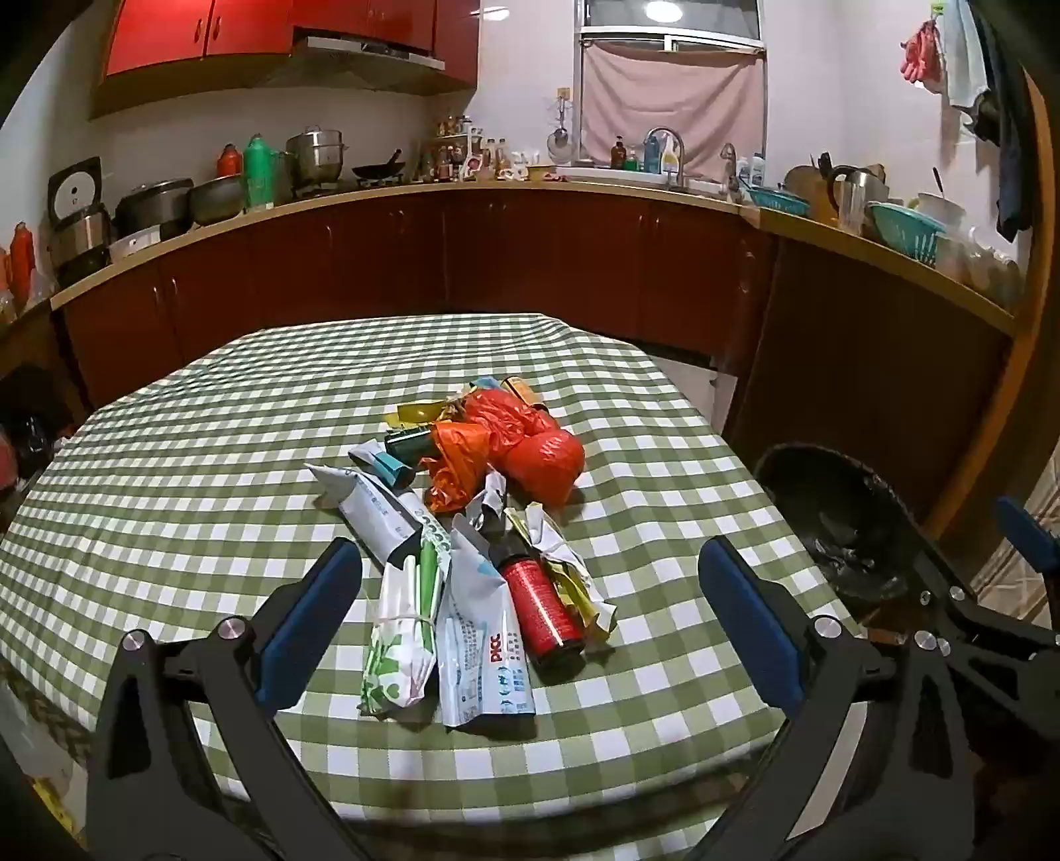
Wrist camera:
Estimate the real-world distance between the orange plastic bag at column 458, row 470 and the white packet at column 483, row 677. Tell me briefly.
Close to 0.127 meters.
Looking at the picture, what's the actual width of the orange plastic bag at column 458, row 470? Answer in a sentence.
It measures about 0.038 meters.
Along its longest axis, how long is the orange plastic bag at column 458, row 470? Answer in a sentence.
It comes to about 0.055 meters.
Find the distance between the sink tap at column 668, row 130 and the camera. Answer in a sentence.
It's roughly 1.674 meters from the lens.
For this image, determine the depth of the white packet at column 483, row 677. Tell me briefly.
About 0.146 meters from the camera.
